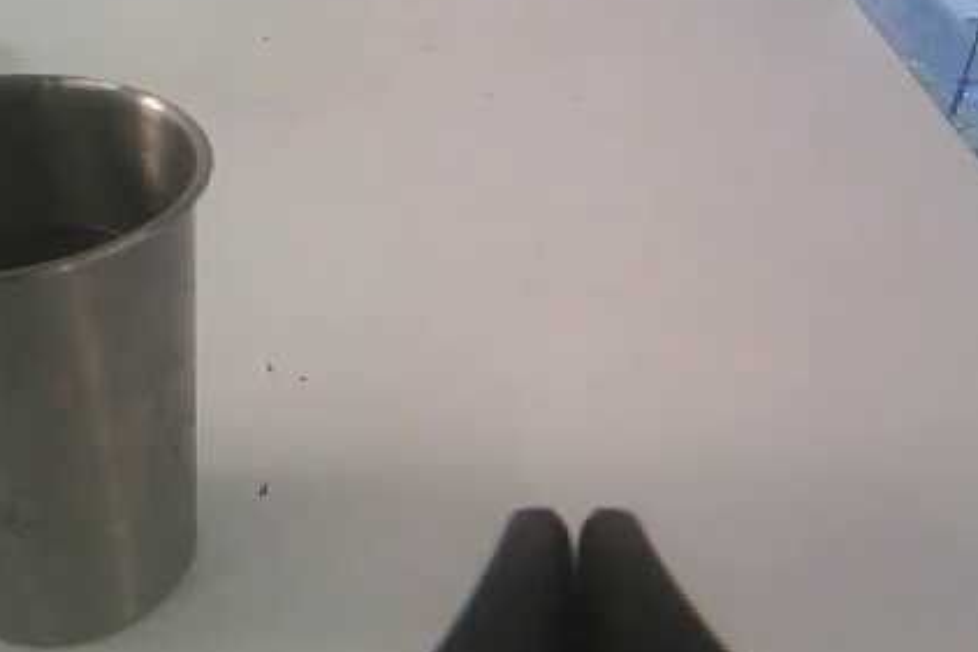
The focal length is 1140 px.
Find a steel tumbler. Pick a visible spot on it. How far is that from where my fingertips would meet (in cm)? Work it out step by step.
Where the fingertips would meet: pixel (561, 644), depth ≈ 12.0 cm
Steel tumbler: pixel (12, 349), depth ≈ 23.6 cm
Forward = object depth - fingertip depth = 23.6 - 12.0 = 11.6 cm
Right of the fingertips ≈ -11.1 cm
Down from the fingertips ≈ -2.8 cm
Distance = √(forward² + right² + down²) = √(11.6² + (-11.1)² + (-2.8)²) = 16.3 cm
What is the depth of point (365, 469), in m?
0.362
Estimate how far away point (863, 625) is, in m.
0.325
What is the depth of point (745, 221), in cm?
50.4
